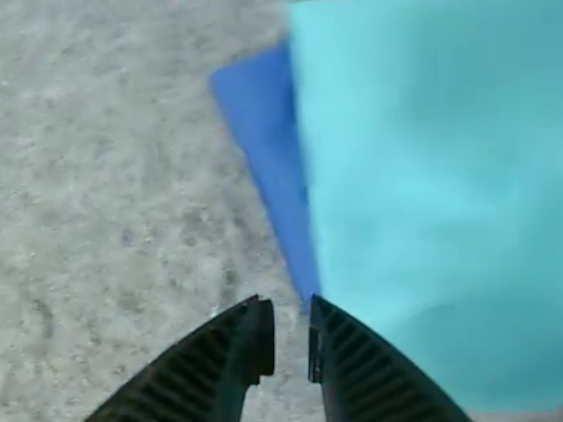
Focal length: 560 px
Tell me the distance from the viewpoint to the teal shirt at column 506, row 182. 18.0 centimeters.
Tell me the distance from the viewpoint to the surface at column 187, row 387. 10.1 centimeters.
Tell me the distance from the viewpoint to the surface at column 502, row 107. 17.8 centimeters.
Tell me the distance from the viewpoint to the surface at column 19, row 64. 24.6 centimeters.
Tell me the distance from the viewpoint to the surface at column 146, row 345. 25.6 centimeters.
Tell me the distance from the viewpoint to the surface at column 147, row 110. 24.1 centimeters.
